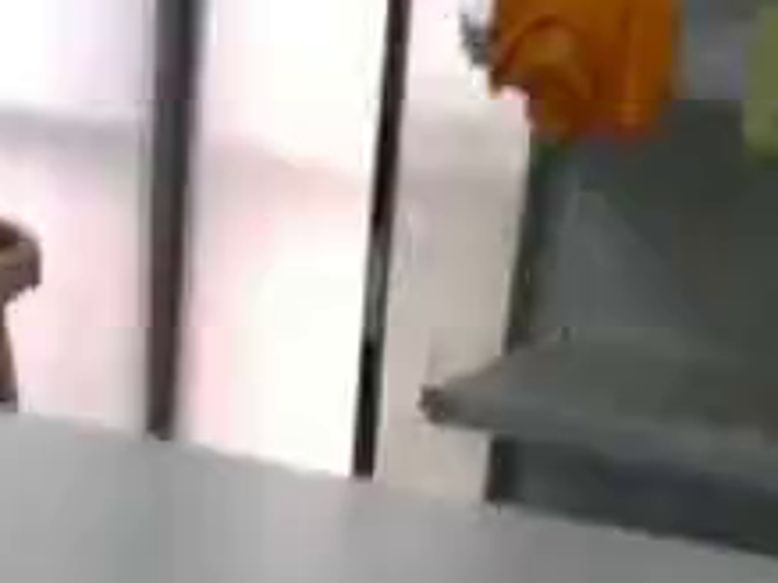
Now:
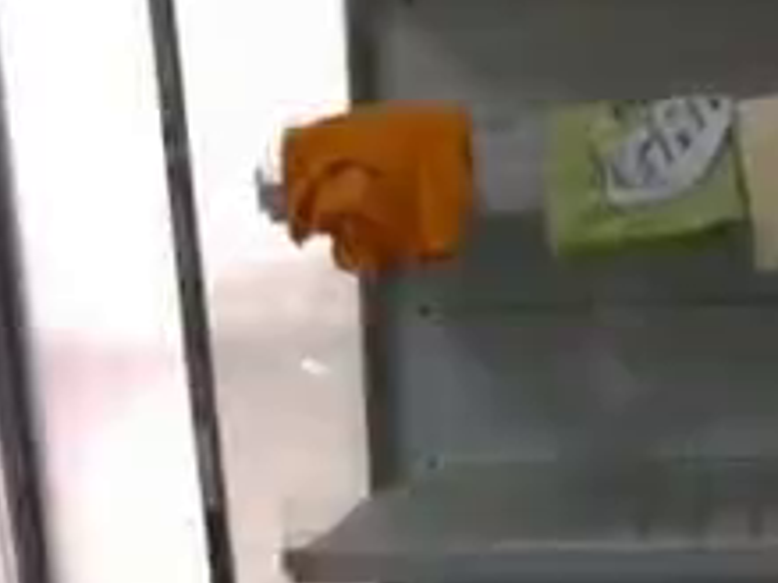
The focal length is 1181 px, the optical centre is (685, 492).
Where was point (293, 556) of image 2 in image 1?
[430, 393]
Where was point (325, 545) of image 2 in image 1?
[457, 388]
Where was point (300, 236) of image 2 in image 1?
[496, 86]
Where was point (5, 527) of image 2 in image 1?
[145, 311]
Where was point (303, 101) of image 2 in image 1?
out of view
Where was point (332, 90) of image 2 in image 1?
out of view
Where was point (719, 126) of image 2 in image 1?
out of view
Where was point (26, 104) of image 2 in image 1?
out of view
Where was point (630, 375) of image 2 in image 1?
out of view
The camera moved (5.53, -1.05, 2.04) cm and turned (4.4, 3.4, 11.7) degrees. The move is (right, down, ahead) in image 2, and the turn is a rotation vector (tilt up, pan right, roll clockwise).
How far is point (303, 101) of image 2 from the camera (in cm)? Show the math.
Same point in image 1: out of view, so can't triangulate
Depth by eye ~ 167.4 cm
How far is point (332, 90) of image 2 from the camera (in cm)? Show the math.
Same point in image 1: out of view, so can't triangulate
Depth by eye ~ 165.6 cm
